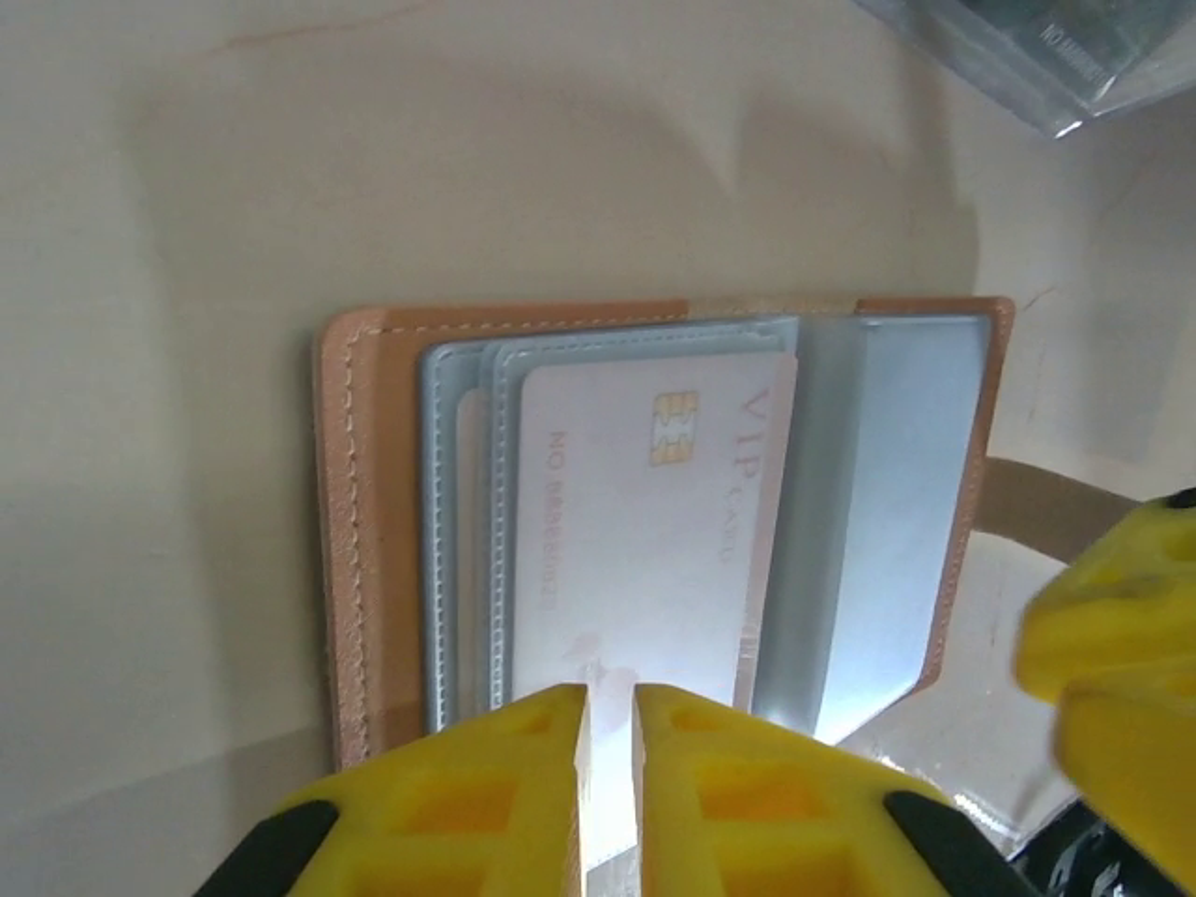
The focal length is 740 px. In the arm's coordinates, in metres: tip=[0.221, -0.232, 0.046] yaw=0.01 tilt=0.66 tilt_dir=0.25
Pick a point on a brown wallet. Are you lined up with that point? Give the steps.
Brown wallet: pixel (367, 365)
Going straight down, the gripper lands at: (530, 652)
Error right in the image ~ -0.018 m
Error up in the image ~ 0.044 m
Image right, in the arm's axes = (cos(yaw), sin(yaw)) = (cos(0.01), sin(0.01)) = (1.000, 0.010)
Image up, in the arm's axes = (-sin(yaw), cos(yaw)) = (-0.010, 1.000)
Move = error right * image right + error up * image up = -0.018 * (1.000, 0.010) + 0.044 * (-0.010, 1.000) = (-0.018, 0.044) m
Target = tip + move = (0.221, -0.232) + (-0.018, 0.044) = (0.203, -0.188) m
Distance to move = sqrt((-0.018)**2 + 0.044**2) = 0.048 m
Lined up (within 0.02 m)? 0.048 >= 0.02, so no
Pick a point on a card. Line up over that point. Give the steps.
Card: pixel (649, 458)
Going straight down, the gripper lands at: (530, 652)
Error right in the image ~ 0.022 m
Error up in the image ~ 0.026 m
Image right, in the arm's axes = (cos(yaw), sin(yaw)) = (cos(0.01), sin(0.01)) = (1.000, 0.010)
Image up, in the arm's axes = (-sin(yaw), cos(yaw)) = (-0.010, 1.000)
Move = error right * image right + error up * image up = 0.022 * (1.000, 0.010) + 0.026 * (-0.010, 1.000) = (0.022, 0.026) m
Target = tip + move = (0.221, -0.232) + (0.022, 0.026) = (0.243, -0.206) m
Distance to move = sqrt(0.022**2 + 0.026**2) = 0.034 m
Already lined up (within 0.02 m)? 0.034 >= 0.02, so no
